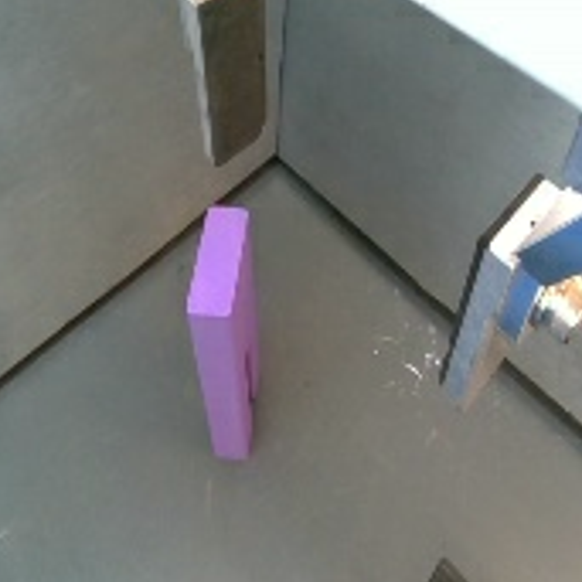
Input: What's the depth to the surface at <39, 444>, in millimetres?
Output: 317 mm from the camera.
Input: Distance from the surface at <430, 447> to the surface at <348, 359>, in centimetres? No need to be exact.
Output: 7 cm
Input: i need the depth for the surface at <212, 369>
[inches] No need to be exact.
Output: 10 in or so.
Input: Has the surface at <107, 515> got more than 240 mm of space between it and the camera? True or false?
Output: True
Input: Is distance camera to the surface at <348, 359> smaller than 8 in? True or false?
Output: False
